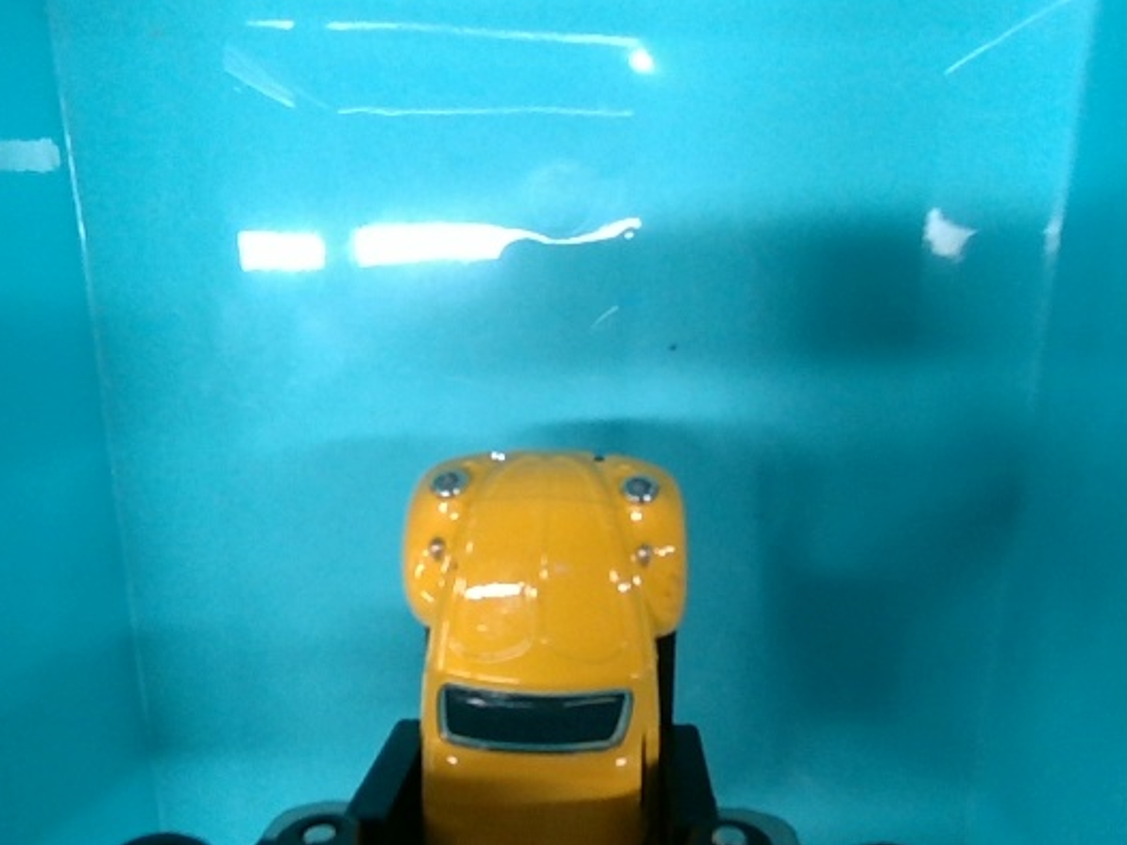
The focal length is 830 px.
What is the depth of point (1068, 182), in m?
0.177
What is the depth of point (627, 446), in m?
0.194
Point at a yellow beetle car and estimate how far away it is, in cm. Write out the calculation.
Position in the image: (544, 557)
Edge pixels: (422, 720), (661, 720)
Span in pixels = 661 - 422 = 239 px
True span ≈ 3.7 cm
Depth = focal length * true span / span in pixels = 830 * 3.7 / 239 = 12.8 cm
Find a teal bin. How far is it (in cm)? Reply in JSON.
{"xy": [929, 653], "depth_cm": 20.4}
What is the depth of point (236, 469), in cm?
19.8
